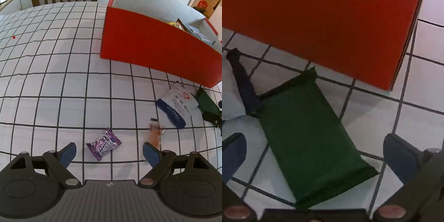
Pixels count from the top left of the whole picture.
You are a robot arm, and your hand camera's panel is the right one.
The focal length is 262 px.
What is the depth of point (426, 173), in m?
0.072
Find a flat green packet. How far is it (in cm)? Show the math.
Pixel: (311, 139)
Endpoints: (275, 157), (341, 122)
Span in pixels = √((341 - 275)² + (157 - 122)²) = 75 px
True span ≈ 4.9 cm
Distance = focal length × true span / span in pixels = 262 × 4.9 / 75 = 17.1 cm
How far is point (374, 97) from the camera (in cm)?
19.0
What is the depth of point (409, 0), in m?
0.118
